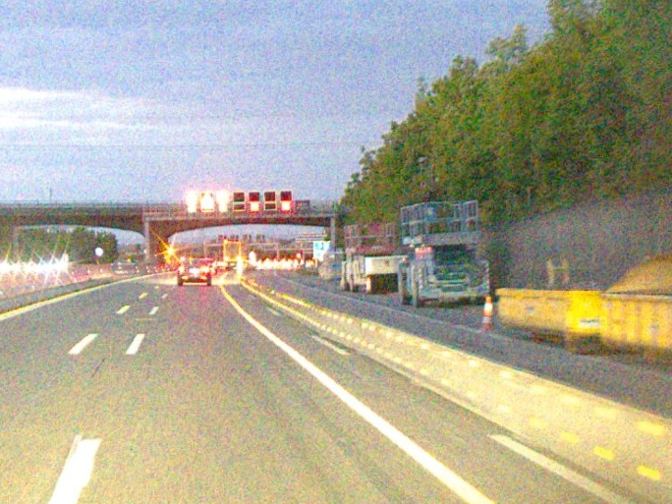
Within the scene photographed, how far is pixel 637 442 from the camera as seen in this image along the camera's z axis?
10.9 metres

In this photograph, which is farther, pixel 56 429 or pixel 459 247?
pixel 459 247

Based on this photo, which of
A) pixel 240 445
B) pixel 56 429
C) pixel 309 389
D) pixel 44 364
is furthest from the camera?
pixel 44 364

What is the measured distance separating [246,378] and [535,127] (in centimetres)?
4311

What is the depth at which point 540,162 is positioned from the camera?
5458 centimetres

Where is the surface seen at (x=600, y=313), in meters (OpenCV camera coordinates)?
(4.28, 0.96, 26.28)

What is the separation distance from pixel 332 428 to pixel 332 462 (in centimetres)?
239

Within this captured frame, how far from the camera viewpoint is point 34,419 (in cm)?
1459

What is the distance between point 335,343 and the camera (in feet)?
90.7

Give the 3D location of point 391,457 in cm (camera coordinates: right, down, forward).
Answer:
(42, 150, 1220)

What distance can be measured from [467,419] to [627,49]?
2758 cm

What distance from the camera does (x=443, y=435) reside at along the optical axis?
13.8 m

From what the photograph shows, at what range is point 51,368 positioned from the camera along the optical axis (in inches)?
818

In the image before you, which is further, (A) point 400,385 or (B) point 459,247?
(B) point 459,247

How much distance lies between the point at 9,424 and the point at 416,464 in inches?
163

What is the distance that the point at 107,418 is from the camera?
1480cm

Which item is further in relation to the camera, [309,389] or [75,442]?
[309,389]

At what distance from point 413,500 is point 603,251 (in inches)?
1195

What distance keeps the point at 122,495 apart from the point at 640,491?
134 inches

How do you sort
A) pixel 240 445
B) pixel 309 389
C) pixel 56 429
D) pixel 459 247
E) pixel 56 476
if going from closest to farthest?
pixel 56 476, pixel 240 445, pixel 56 429, pixel 309 389, pixel 459 247

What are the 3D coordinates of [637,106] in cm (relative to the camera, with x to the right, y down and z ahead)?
(896, -414, 4840)

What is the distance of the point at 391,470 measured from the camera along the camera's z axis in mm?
11557

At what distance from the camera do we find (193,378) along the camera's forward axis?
19499mm
